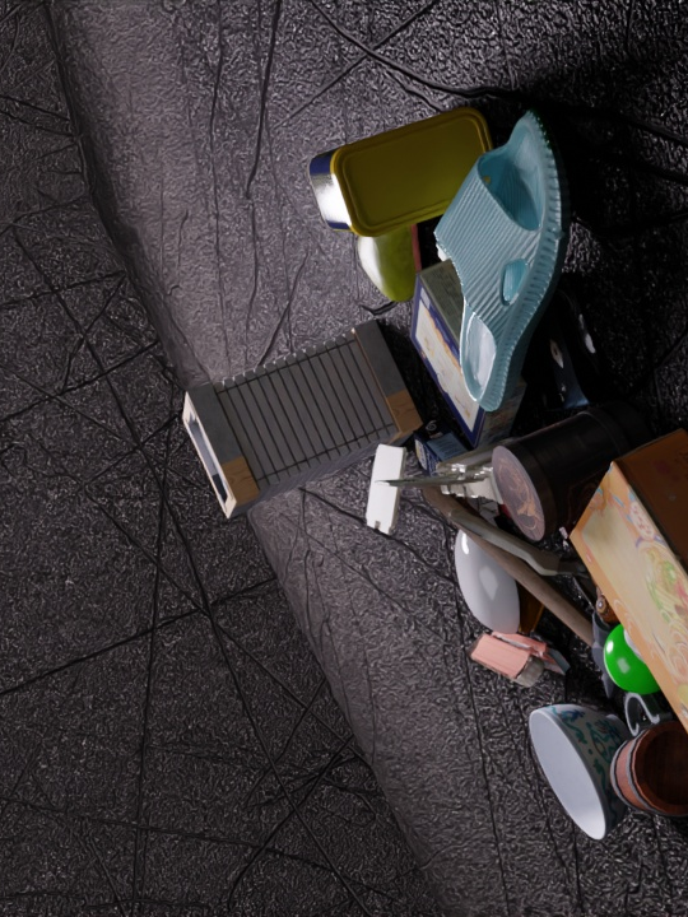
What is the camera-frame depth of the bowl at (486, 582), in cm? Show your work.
Opposite edges: (453, 555), (519, 626)
Real size across the view ≈ 11.2 cm
Apparent size = sqrt((519 - 453)^2 + (626 - 555)^2) = 97 px
Focal length ≈ 1170 px
Depth = focal length * real size / apparent size = 1170 * 11.2 / 97 = 135.1 cm
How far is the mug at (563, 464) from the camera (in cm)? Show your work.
Opposite edges: (499, 500), (654, 434)
Real size across the view ≈ 13.5 cm
Apparent size = sqrt((654 - 499)^2 + (500 - 434)^2) = 168 px
Depth = focal length * real size / apparent size = 1170 * 13.5 / 168 = 94.0 cm
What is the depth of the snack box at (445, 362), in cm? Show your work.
Opposite edges: (417, 276), (509, 434)
Real size across the view ≈ 17.6 cm
Apparent size = sqrt((509 - 417)^2 + (434 - 276)^2) = 183 px
Depth = focal length * real size / apparent size = 1170 * 17.6 / 183 = 112.5 cm
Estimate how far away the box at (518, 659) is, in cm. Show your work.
Opposite edges: (483, 634), (563, 675)
Real size across the view ≈ 10.4 cm
Apparent size = sqrt((563 - 483)^2 + (675 - 634)^2) = 90 px
Depth = focal length * real size / apparent size = 1170 * 10.4 / 90 = 135.2 cm
